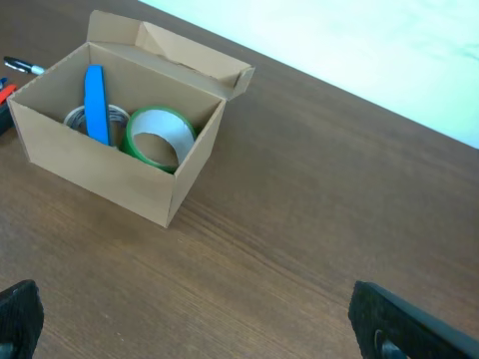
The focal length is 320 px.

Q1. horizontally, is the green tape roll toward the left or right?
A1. left

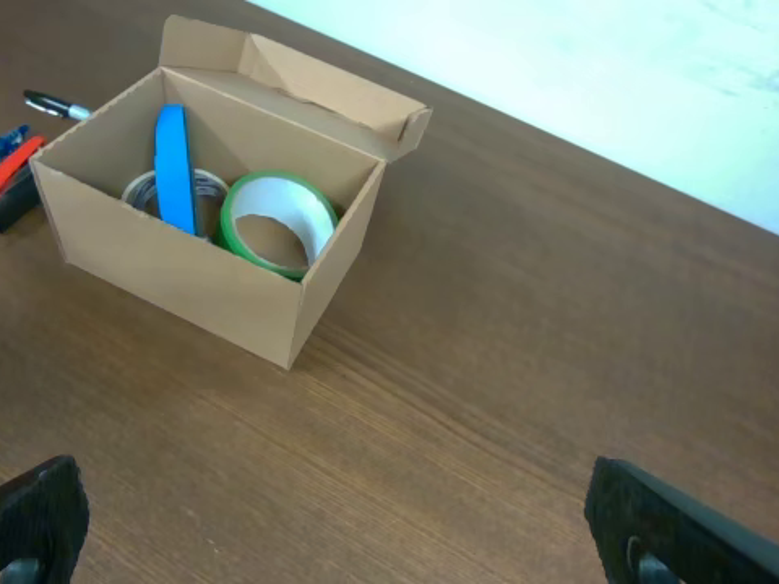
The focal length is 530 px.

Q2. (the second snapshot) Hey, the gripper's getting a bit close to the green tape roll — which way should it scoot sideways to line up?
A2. left

